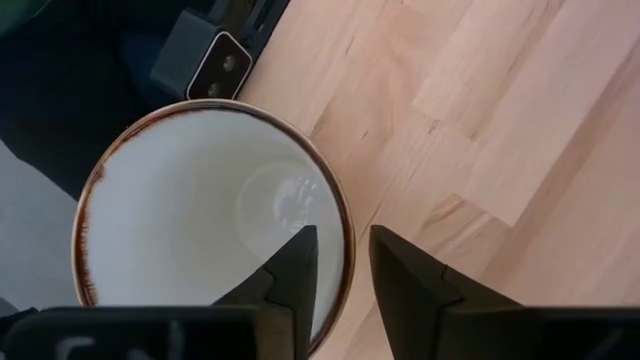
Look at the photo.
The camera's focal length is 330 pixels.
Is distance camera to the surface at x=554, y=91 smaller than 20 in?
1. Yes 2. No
1
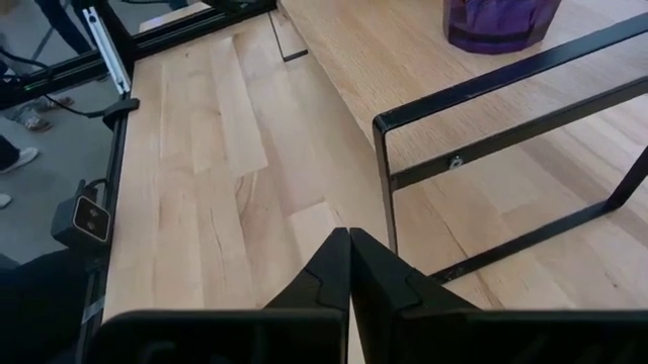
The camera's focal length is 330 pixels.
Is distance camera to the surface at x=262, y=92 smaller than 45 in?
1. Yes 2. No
1
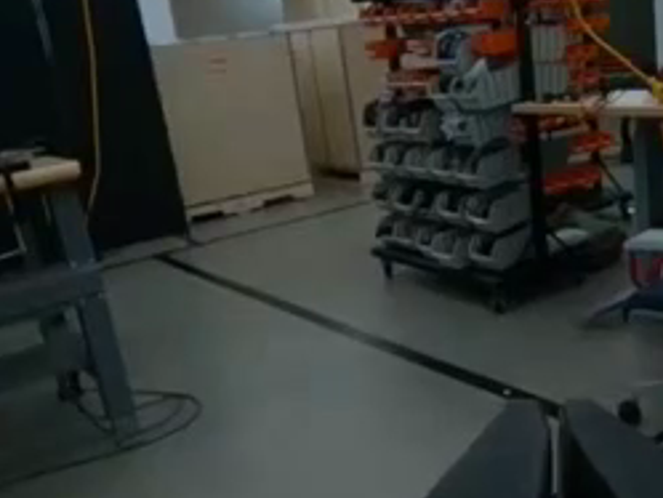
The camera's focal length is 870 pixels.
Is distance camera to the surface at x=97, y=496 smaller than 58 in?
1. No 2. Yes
1
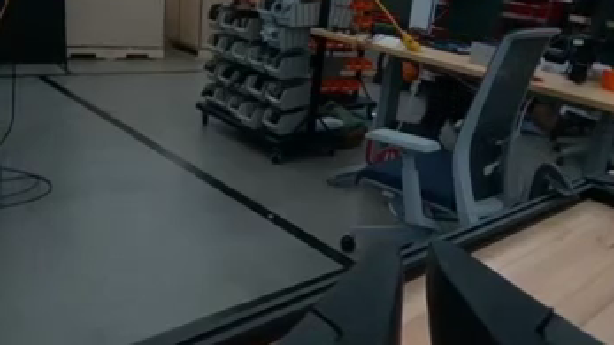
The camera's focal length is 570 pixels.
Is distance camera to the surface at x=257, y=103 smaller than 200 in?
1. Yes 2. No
1
